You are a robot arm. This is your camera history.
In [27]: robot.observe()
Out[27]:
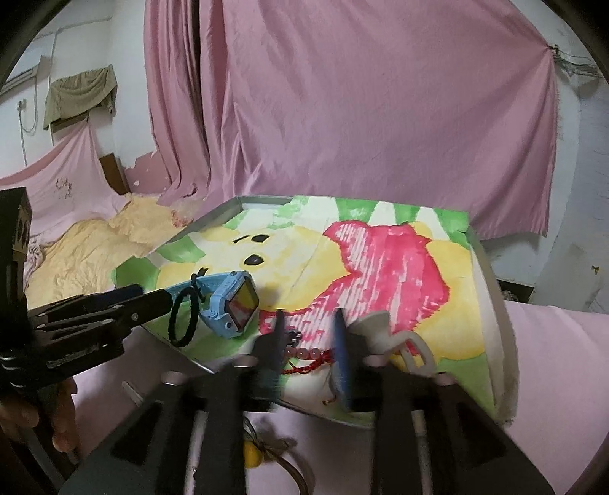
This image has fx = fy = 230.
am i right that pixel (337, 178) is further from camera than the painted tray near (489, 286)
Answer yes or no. yes
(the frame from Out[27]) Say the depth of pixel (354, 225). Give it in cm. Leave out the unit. 28.5
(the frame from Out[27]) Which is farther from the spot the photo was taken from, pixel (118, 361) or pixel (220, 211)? pixel (220, 211)
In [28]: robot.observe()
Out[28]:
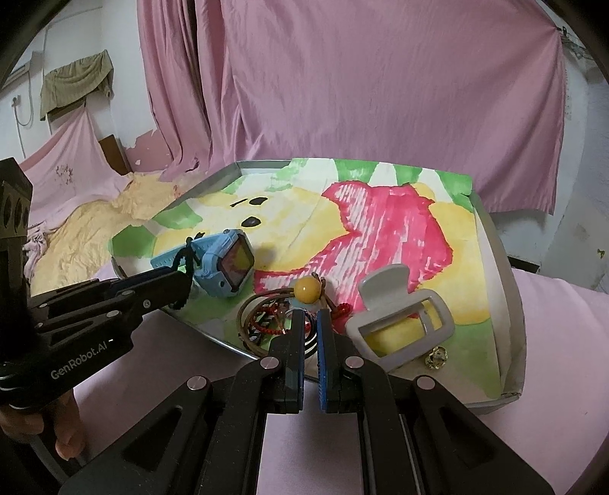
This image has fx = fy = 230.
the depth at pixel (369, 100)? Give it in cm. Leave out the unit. 67.2
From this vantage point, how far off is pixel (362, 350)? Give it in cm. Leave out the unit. 10.5
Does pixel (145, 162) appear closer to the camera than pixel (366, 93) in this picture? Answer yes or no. no
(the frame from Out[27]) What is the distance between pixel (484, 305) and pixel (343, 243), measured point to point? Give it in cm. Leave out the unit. 17.2
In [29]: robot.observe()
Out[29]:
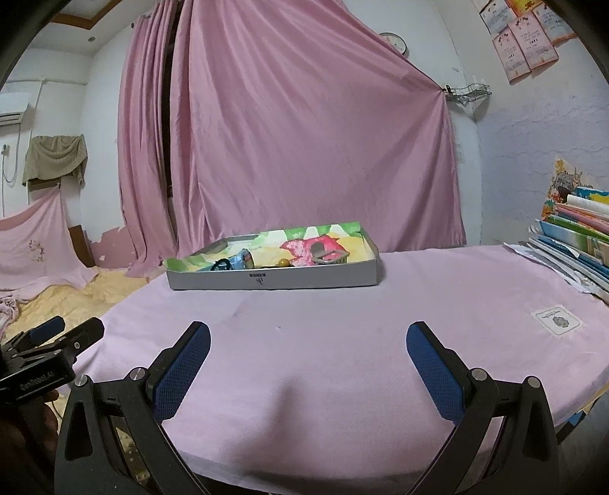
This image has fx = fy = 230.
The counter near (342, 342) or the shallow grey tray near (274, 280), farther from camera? shallow grey tray
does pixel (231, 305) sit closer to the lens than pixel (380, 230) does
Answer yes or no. yes
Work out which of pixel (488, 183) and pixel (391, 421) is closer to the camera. pixel (391, 421)
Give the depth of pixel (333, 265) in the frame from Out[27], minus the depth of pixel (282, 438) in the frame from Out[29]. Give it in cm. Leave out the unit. 13.5
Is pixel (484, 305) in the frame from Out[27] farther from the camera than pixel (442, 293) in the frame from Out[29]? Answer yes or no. no
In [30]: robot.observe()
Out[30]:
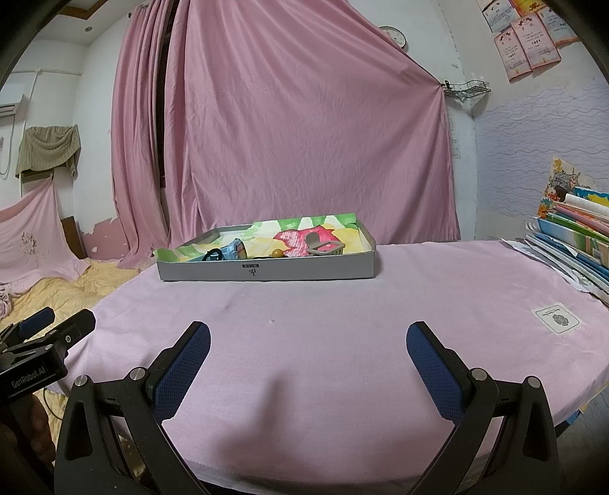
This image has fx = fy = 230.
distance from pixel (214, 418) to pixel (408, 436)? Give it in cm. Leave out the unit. 12.1
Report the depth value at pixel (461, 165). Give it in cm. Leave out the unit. 105.5
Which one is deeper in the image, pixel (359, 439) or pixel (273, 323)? pixel (273, 323)
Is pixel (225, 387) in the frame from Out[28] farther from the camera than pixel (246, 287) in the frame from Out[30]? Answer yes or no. no
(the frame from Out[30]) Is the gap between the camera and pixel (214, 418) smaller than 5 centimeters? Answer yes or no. no
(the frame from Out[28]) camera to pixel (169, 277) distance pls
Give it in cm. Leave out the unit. 13.1
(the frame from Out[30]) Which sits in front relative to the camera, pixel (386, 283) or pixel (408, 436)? pixel (408, 436)
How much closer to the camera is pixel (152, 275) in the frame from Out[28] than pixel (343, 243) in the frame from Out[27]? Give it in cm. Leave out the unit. 13.8
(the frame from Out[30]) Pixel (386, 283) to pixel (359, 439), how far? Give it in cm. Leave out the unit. 20.7
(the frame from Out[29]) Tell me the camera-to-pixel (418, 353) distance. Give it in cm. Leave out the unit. 9.2
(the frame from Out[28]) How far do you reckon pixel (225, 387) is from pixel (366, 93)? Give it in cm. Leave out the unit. 89.0
